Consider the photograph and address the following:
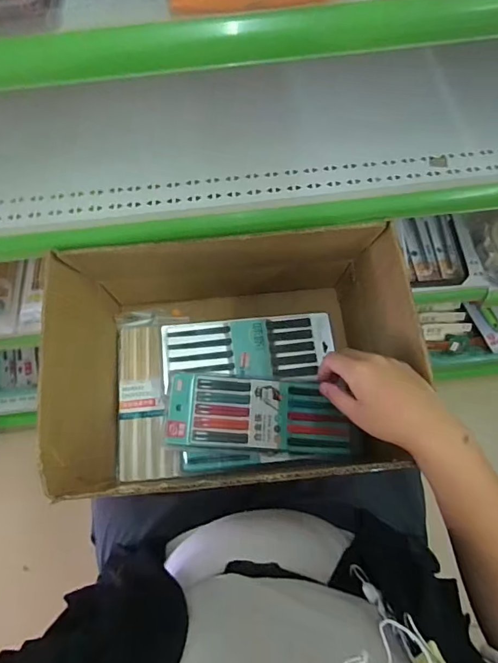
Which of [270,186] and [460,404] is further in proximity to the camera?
[460,404]

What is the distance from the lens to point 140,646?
318mm

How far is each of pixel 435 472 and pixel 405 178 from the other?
1.129 feet

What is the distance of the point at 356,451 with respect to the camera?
702 millimetres

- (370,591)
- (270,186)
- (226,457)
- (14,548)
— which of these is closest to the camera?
(370,591)

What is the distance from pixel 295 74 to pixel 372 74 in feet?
0.368

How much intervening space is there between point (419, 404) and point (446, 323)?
869 millimetres

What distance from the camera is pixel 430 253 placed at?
84.8cm

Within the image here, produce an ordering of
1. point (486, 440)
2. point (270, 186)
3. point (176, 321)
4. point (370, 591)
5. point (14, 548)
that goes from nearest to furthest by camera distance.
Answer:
point (370, 591)
point (270, 186)
point (176, 321)
point (14, 548)
point (486, 440)

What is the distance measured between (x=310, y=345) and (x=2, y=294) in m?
0.608

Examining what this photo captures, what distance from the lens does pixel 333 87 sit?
58.7cm

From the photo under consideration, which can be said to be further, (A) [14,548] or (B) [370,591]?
(A) [14,548]

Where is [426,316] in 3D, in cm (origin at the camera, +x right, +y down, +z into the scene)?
(52.1, -4.8, 125.7)

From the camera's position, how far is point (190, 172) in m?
0.547

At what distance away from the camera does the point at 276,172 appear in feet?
1.767

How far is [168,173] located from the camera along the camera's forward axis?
0.548 m

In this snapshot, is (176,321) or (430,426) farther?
(176,321)

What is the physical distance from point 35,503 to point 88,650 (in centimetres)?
119.5

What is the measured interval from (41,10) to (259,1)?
154mm

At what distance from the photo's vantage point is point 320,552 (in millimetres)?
533

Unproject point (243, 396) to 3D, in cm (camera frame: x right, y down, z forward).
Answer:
(-0.8, 9.9, 68.9)

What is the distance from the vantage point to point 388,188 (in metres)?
0.523

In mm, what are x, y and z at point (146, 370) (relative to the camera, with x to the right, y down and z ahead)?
(-175, 63, 738)
